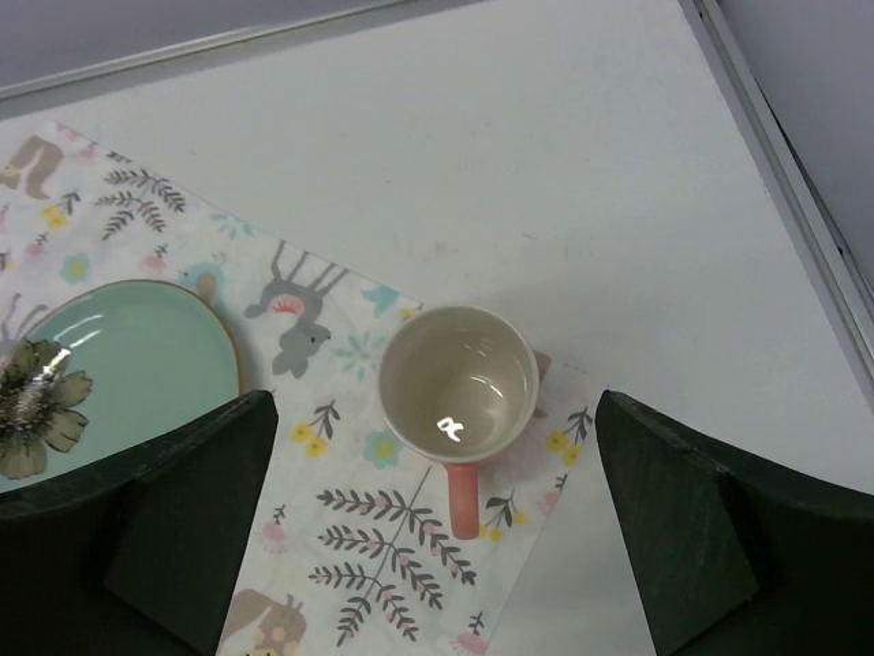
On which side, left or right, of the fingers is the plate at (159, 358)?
left
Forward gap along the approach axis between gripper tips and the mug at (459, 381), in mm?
128
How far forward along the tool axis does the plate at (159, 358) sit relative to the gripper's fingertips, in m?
0.156
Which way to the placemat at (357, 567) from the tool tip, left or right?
left
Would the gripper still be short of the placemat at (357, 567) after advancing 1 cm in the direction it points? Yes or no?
yes
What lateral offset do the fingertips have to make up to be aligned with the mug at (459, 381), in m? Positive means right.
+0.017
